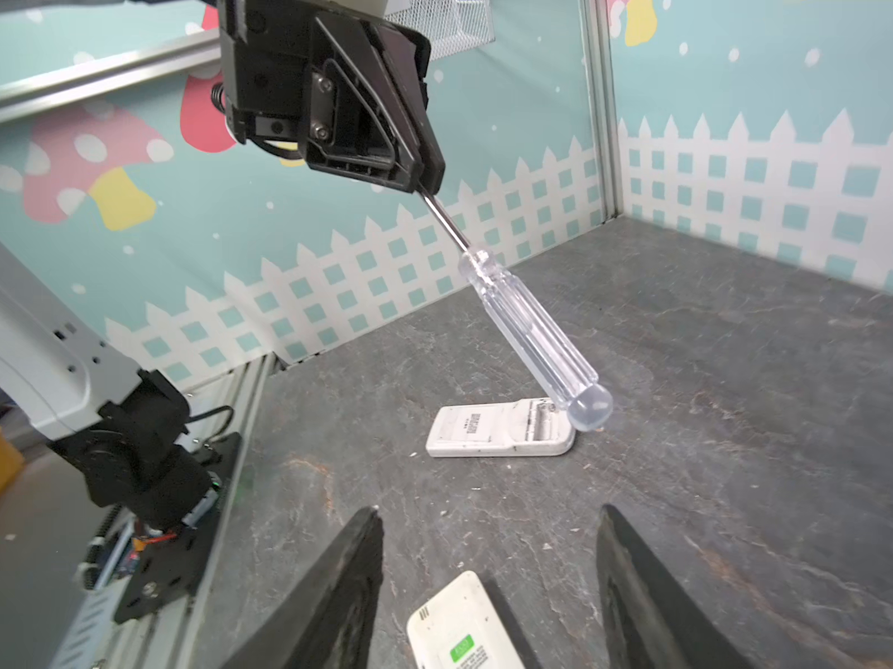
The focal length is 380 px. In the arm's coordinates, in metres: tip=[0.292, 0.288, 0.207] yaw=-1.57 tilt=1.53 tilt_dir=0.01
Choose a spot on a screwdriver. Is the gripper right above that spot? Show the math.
Screwdriver: pixel (551, 356)
Going straight down, the gripper lands: below the image
Error right in the image ≈ 0.026 m
Error up in the image ≈ 0.046 m
Image right, in the arm's axes = (cos(yaw), sin(yaw)) = (cos(-1.57), sin(-1.57)) = (0.001, -1.000)
Image up, in the arm's axes = (-sin(yaw), cos(yaw)) = (1.000, 0.001)
Move = error right * image right + error up * image up = 0.026 * (0.001, -1.000) + 0.046 * (1.000, 0.001) = (0.046, -0.026) m
Goal = tip + move = (0.292, 0.288) + (0.046, -0.026) = (0.338, 0.262) m
Length of the move = sqrt(0.046^2 + (-0.026)^2) = 0.053 m
Lined up (within 0.02 m)? 0.053 >= 0.02, so no
